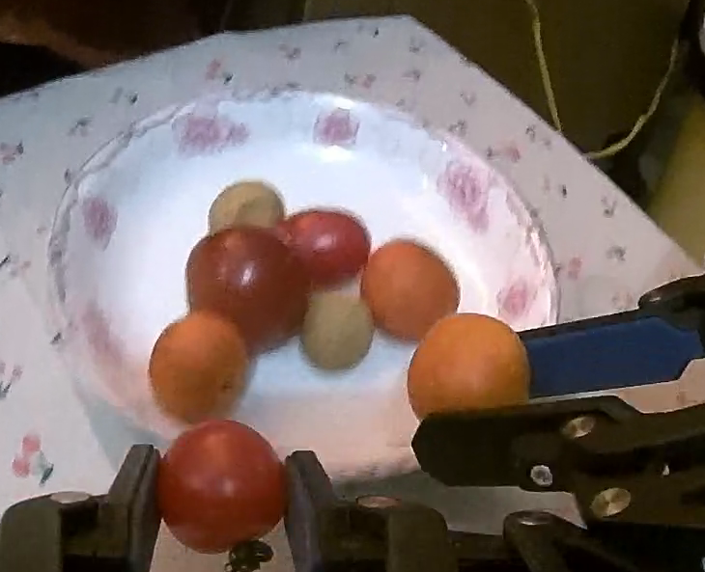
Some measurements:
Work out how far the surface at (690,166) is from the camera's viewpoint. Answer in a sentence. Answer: From the viewpoint of this photo, the surface at (690,166) is 637 mm away.
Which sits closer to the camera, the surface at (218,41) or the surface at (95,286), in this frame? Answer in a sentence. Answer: Between the surface at (218,41) and the surface at (95,286), the one that comes first in depth is the surface at (95,286).
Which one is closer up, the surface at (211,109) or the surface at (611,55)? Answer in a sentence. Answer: When the surface at (211,109) and the surface at (611,55) are compared by distance to the camera, the closer is the surface at (211,109).
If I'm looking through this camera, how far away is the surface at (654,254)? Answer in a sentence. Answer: Along the camera's viewing axis, the surface at (654,254) is 328 mm out.
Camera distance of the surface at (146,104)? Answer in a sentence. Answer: Seen from the camera, the surface at (146,104) lies at a depth of 331 mm.
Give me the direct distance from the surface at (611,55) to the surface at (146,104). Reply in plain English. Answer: Straight-line distance, the surface at (611,55) to the surface at (146,104): 429 mm.
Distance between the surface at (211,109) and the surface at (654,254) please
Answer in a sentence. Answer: The real-world distance between the surface at (211,109) and the surface at (654,254) is approximately 216 mm.
